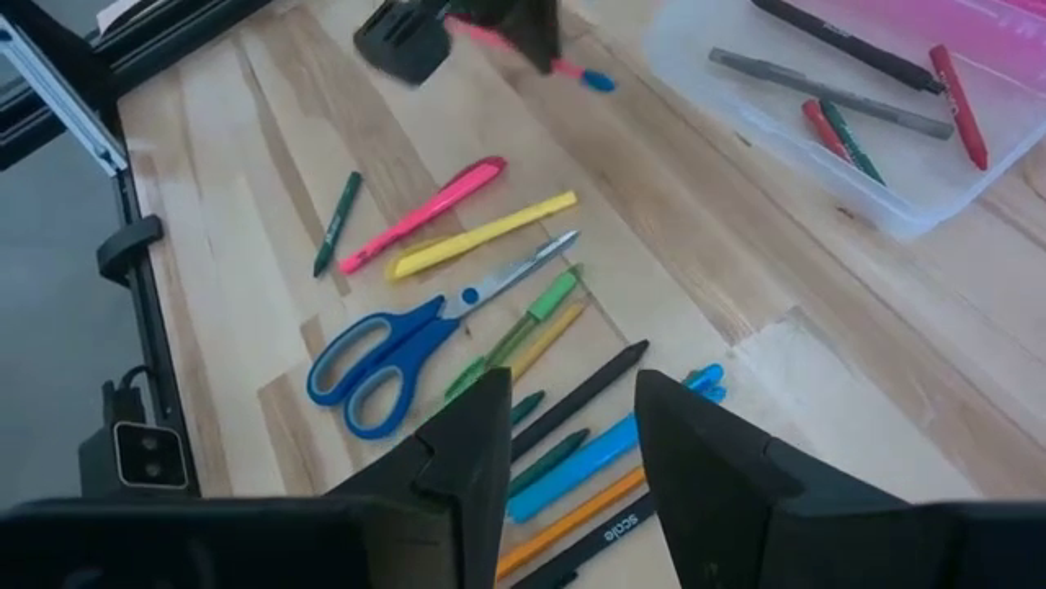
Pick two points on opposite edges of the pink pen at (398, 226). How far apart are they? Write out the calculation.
True size ≈ 13.6 cm
Opposite edges: (340, 266), (501, 159)
Size in the image = √((501 − 340)² + (266 − 159)²) = 193 px
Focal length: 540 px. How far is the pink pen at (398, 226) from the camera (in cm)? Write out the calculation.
Distance from the camera = focal length × true size ÷ size in the image = 540 × 13.6 ÷ 193 = 38.1 cm
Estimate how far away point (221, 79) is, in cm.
51.3
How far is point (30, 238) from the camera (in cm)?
49.2
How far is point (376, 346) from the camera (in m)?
0.337
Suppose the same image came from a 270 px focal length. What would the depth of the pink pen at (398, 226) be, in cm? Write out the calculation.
Distance from the camera = focal length × true size ÷ size in the image = 270 × 13.6 ÷ 193 = 19.0 cm
